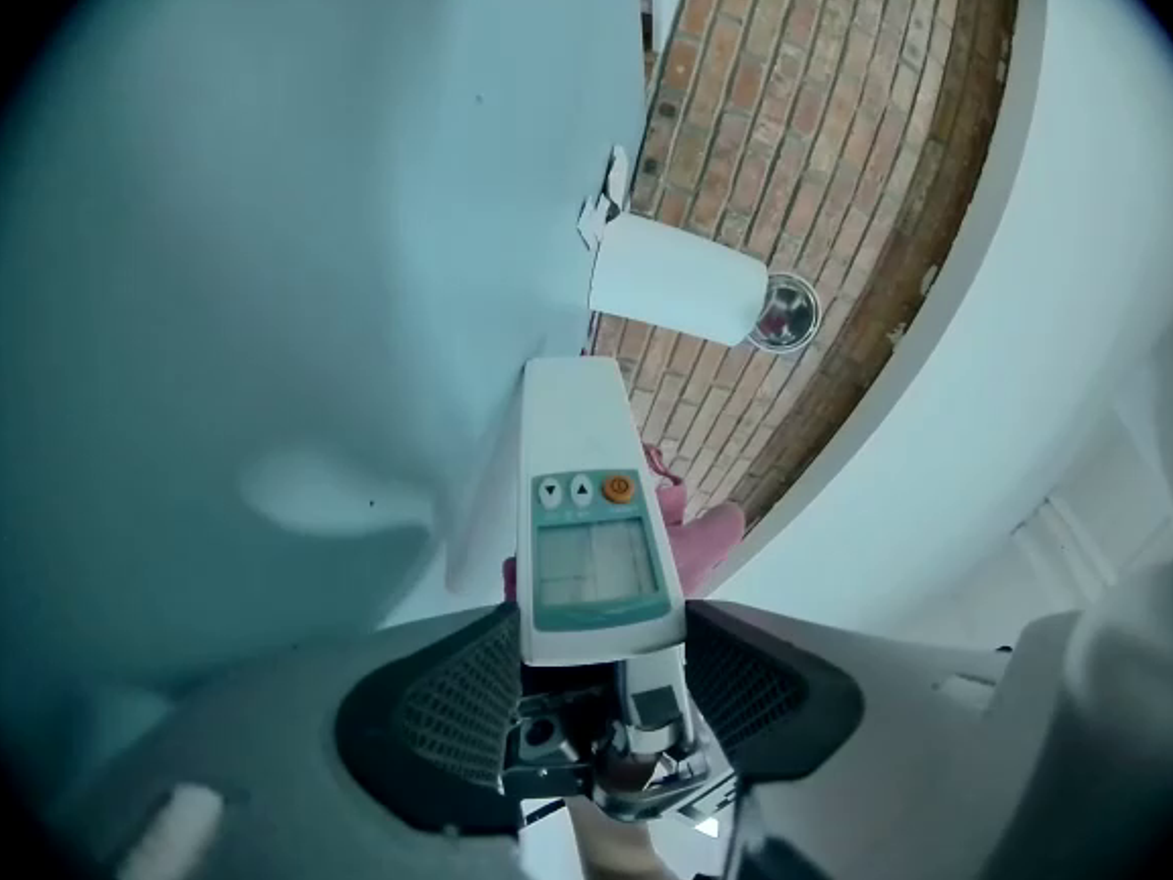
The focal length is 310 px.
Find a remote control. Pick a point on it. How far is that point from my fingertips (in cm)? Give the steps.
Where the fingertips would meet: pixel (623, 595), depth ≈ 11.0 cm
Remote control: pixel (590, 515), depth ≈ 9.9 cm
Ahead = object depth − fingertip depth = 9.9 − 11.0 = -1.1 cm
Right of the fingertips ≈ -1.2 cm
Down from the fingertips ≈ -3.4 cm
Total distance = √(ahead² + right² + down²) = √((-1.1)² + (-1.2)² + (-3.4)²) = 3.8 cm
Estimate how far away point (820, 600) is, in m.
1.097
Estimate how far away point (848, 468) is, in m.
0.635
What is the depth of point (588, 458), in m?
0.109
